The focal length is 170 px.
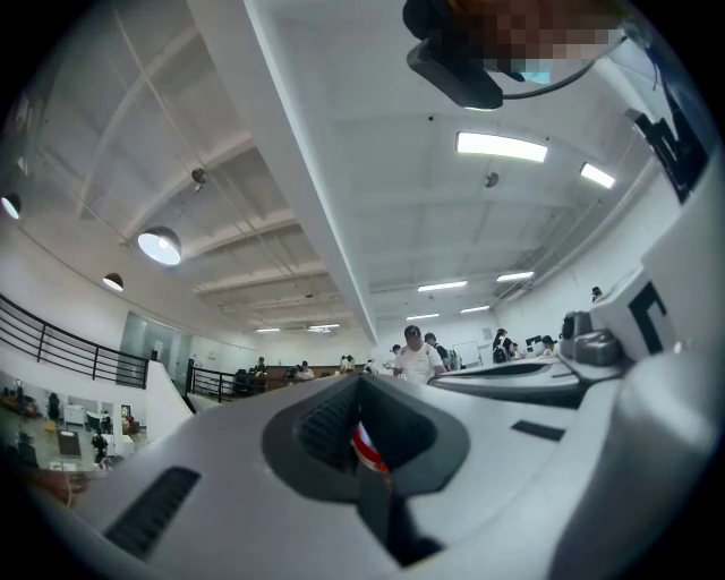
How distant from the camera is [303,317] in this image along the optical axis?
6138 mm

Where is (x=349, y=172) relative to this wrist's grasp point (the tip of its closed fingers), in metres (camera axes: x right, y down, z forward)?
(-0.157, -1.786, 2.097)

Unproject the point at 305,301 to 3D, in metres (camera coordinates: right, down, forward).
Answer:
(-1.765, 0.363, 5.389)

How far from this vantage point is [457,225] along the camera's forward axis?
3216mm

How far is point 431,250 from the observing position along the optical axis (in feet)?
12.662

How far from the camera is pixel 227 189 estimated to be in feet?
6.922

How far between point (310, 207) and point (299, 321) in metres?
5.678

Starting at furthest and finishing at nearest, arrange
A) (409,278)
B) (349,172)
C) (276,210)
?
(409,278) → (276,210) → (349,172)

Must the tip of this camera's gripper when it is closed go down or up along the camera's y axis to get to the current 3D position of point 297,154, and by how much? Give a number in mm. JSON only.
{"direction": "up", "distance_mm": 730}

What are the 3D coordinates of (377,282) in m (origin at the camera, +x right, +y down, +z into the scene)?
(0.539, -0.242, 5.042)

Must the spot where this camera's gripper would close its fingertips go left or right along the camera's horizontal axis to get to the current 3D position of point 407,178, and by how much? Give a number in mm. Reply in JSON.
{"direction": "right", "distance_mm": 730}

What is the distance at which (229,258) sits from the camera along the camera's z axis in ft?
11.789

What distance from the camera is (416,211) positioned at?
2898 millimetres

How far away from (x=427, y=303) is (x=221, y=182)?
659.7 cm

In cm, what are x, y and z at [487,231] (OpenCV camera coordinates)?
(298.7, -138.3, 332.2)

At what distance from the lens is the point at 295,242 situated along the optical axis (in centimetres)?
343.1

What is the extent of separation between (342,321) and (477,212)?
17.242ft

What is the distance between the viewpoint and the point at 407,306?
6.114 metres

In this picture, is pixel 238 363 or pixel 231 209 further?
pixel 238 363

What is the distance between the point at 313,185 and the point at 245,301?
20.001ft

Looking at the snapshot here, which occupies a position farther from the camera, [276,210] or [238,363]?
[238,363]

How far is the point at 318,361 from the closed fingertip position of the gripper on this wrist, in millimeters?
6488

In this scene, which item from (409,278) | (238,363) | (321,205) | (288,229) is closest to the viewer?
(321,205)

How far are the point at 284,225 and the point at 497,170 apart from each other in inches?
150.06

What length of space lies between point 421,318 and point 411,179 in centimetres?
515.7

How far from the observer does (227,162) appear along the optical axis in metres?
1.727
